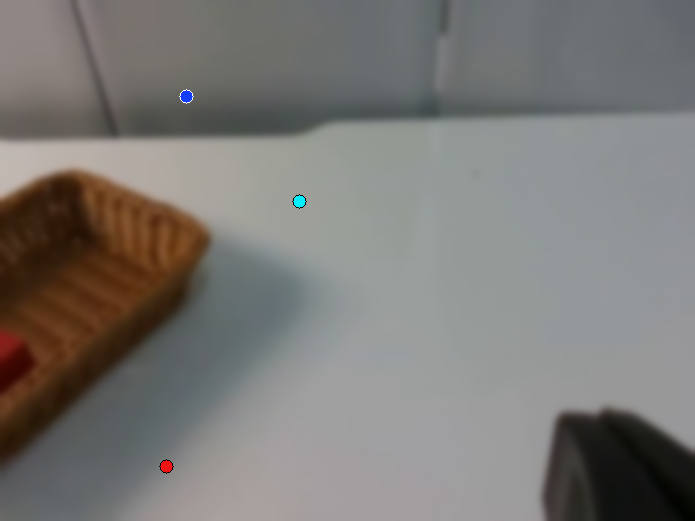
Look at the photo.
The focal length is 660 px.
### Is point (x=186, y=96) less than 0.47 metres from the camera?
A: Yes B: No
B: No

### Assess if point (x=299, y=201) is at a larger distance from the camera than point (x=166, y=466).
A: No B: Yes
B: Yes

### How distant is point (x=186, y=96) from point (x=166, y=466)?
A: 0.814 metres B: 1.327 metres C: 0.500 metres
C: 0.500 metres

